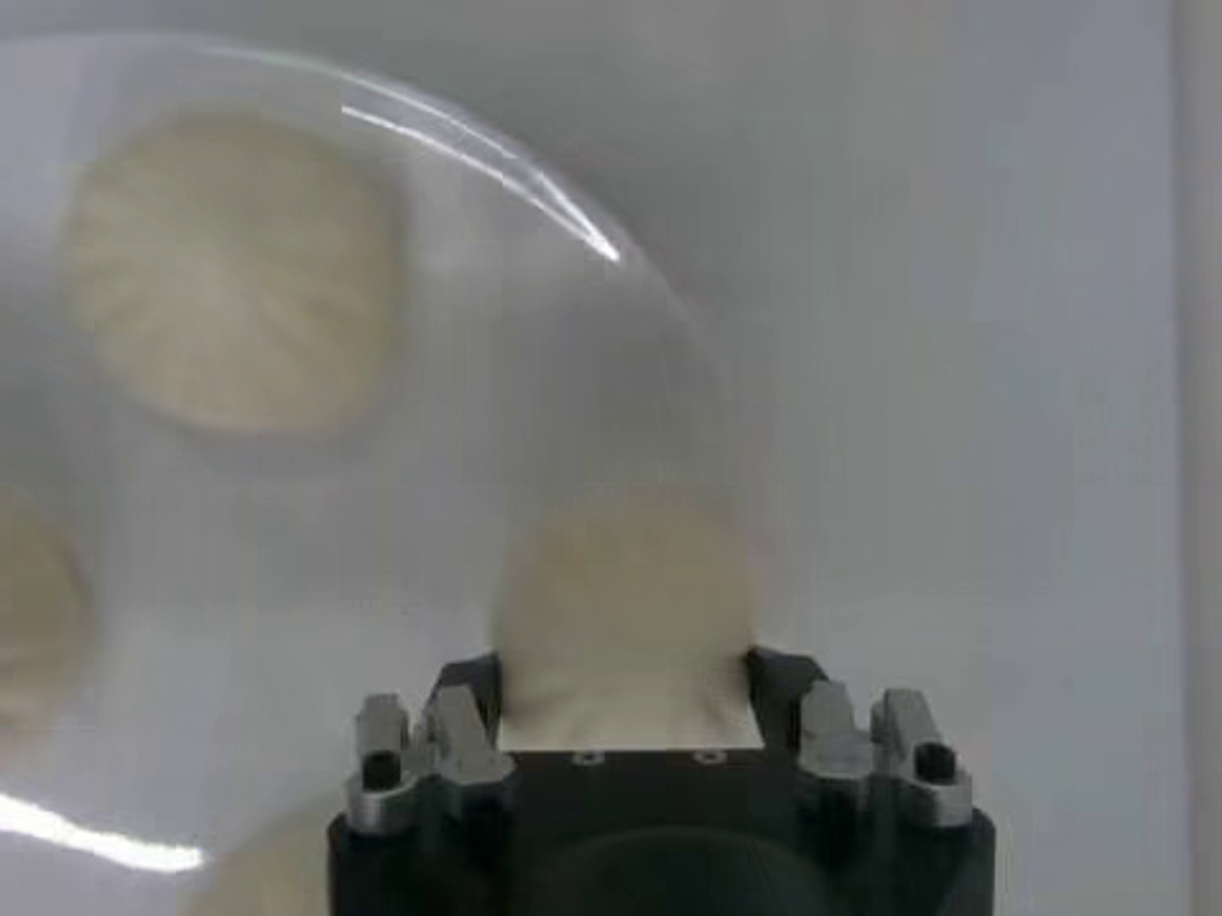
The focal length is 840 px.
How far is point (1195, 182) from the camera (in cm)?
32.9
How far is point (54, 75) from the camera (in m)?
0.20
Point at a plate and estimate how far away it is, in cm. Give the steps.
Location: (292, 560)
Opposite edges: (253, 49), (253, 833)
Apparent size = 833 − 49 = 784 px
Actual size ≈ 20.8 cm
Depth = focal length × actual size / apparent size = 840 × 20.8 / 784 = 22.3 cm
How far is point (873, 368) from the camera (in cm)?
29.1
